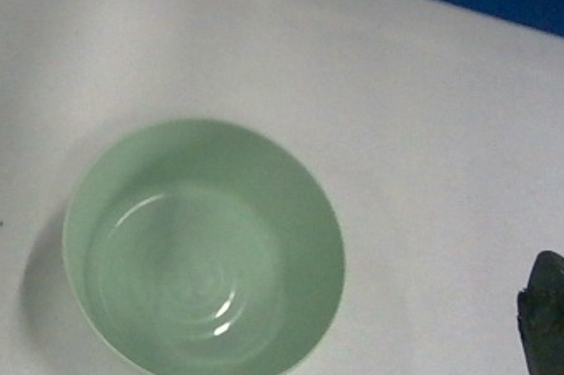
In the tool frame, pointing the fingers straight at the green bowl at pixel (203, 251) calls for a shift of 1 centimeter left and 15 centimeters down.
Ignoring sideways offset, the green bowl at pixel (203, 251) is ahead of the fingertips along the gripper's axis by 17 centimeters.
